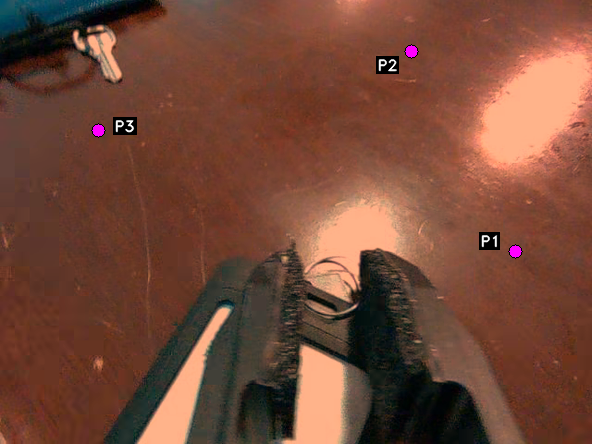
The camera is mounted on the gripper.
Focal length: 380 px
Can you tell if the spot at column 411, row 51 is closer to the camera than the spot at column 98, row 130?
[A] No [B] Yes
[A]

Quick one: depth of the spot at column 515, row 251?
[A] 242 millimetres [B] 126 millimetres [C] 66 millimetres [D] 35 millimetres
[B]

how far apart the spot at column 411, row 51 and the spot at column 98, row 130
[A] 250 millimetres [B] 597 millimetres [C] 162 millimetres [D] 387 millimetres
[C]

